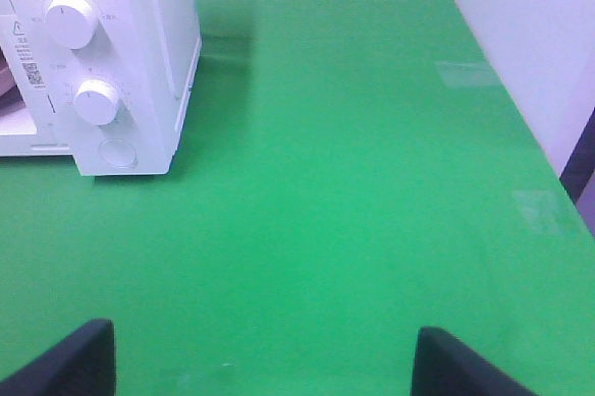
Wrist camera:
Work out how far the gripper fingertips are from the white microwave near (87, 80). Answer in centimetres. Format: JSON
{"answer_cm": 39.0}
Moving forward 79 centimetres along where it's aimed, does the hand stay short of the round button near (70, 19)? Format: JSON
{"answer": false}
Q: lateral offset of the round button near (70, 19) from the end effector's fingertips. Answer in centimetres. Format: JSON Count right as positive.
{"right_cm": -14.4}
